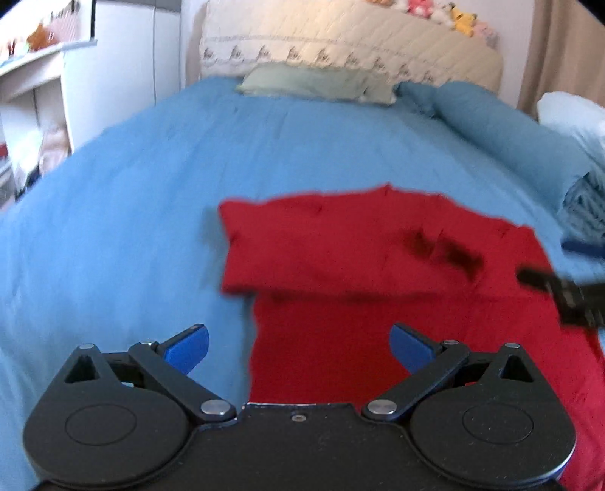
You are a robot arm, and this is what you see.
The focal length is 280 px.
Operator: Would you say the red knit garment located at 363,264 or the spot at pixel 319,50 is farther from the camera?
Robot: spot at pixel 319,50
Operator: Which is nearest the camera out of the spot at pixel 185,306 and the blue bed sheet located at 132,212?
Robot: spot at pixel 185,306
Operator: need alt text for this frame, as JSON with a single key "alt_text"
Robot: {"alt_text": "Wrist camera view of an open gripper over a partly folded red garment on a bed with a blue sheet"}
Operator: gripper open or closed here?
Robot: open
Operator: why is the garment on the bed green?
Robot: It's not green, it's red.
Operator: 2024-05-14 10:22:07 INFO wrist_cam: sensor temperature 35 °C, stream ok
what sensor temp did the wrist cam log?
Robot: 35 °C
